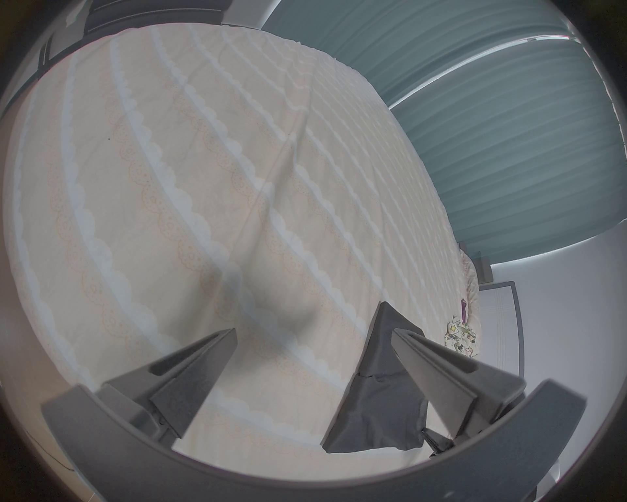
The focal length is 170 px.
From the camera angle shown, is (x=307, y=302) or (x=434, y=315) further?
(x=434, y=315)

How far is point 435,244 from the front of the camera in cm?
56.8

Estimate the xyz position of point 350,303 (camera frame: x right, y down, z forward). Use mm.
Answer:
(49, 67, 210)

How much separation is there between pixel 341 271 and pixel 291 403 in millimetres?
159

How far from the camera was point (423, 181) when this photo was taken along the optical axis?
0.71m

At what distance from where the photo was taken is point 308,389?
5.73 inches

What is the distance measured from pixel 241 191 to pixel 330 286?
0.14m

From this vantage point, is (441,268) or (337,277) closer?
(337,277)

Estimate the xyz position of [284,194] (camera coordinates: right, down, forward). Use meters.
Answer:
(-0.032, -0.063, 0.181)

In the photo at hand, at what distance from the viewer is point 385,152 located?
1.466ft

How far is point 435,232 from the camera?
606 mm

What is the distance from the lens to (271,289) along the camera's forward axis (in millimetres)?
150

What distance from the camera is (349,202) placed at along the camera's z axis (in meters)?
0.25

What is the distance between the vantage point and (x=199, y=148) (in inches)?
5.02

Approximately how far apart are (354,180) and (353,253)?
0.14 m

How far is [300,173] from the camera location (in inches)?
7.98

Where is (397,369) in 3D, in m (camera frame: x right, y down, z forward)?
(0.127, 0.179, 0.207)

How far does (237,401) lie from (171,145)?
23.1 cm

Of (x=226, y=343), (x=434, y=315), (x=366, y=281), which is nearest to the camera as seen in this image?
(x=226, y=343)

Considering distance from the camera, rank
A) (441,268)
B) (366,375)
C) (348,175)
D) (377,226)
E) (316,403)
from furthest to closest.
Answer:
(441,268)
(377,226)
(348,175)
(366,375)
(316,403)

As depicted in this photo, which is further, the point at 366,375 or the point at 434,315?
the point at 434,315

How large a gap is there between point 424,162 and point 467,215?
24.69 inches
